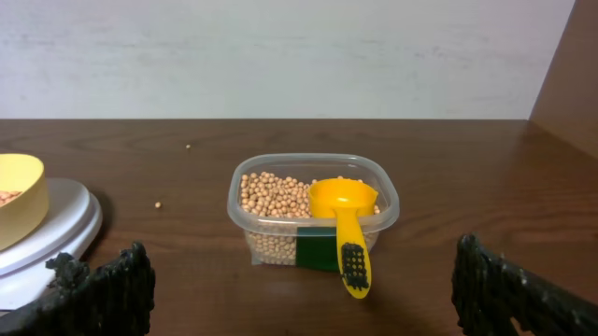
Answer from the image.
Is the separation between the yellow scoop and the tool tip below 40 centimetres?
yes
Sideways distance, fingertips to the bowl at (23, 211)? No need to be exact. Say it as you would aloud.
twenty-four centimetres to the left
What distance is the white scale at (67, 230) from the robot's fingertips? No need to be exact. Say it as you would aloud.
thirty centimetres
